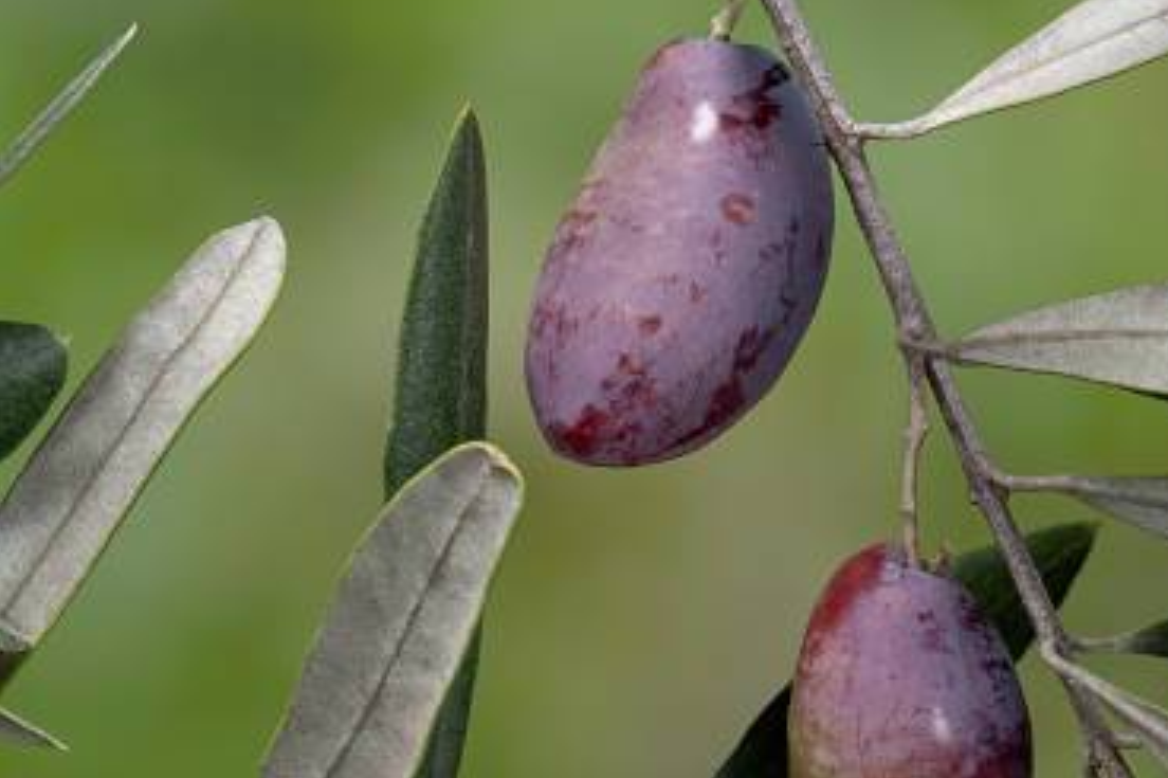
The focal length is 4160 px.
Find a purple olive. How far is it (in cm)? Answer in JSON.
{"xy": [683, 261], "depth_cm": 23.0}
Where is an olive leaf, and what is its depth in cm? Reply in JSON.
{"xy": [442, 427], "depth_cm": 25.4}
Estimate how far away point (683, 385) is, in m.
0.232
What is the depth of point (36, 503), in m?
0.248
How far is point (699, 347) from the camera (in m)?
0.231
